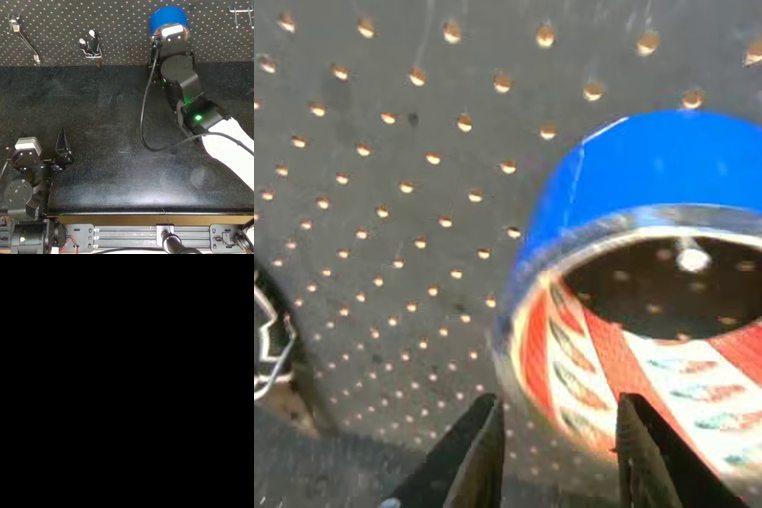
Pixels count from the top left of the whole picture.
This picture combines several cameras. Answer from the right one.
**Question:** so is the blue tape roll at pixel [675, 169] left of the tool tip or what
a. Yes b. No
**Answer:** b

**Question:** in my own camera frame should I move up or down so I'm pointing straight at the blue tape roll at pixel [675, 169]
a. up b. down
**Answer:** a

